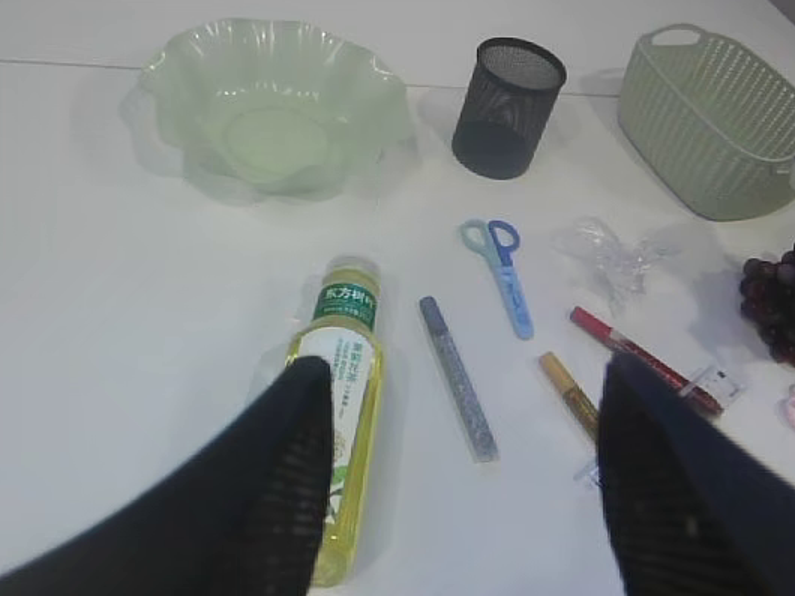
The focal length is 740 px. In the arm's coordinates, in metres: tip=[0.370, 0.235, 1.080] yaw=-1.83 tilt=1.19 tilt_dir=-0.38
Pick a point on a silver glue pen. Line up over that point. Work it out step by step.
Silver glue pen: at (452, 358)
Spot straight below the gripper: below the image
Error right in the image: about 0.084 m
Error up in the image: about 0.236 m
Image right, in the arm's axes = (cos(yaw), sin(yaw)) = (cos(-1.83), sin(-1.83)) = (-0.256, -0.967)
Image up, in the arm's axes = (-sin(yaw), cos(yaw)) = (0.967, -0.256)
Move = error right * image right + error up * image up = 0.084 * (-0.256, -0.967) + 0.236 * (0.967, -0.256) = (0.207, -0.142) m
Target = tip + move = (0.370, 0.235) + (0.207, -0.142) = (0.577, 0.093) m
Length of the move = sqrt(0.207^2 + (-0.142)^2) = 0.251 m
Already lined up (within 0.02 m)? 0.251 >= 0.02, so no
